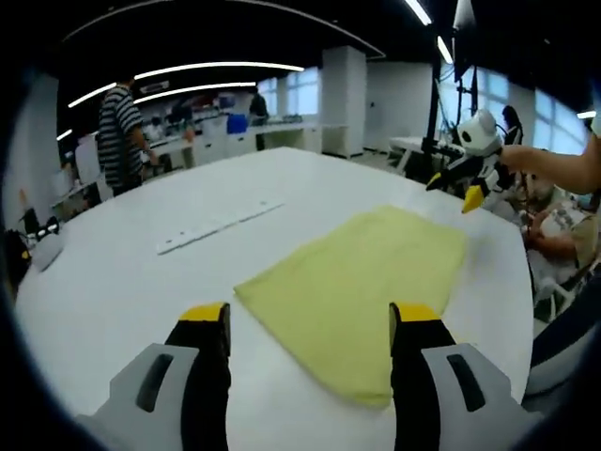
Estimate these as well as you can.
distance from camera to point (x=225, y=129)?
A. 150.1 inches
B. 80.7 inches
B.
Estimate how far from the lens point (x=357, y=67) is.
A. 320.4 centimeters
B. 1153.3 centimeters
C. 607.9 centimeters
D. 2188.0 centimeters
A.
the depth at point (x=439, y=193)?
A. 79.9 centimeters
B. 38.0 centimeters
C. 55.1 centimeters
C.
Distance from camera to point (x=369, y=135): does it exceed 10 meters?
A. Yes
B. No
B.
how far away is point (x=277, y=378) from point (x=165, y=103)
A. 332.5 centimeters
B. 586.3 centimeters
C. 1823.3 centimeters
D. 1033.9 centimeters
B.
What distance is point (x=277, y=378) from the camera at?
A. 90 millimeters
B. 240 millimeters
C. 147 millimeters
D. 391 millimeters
C.
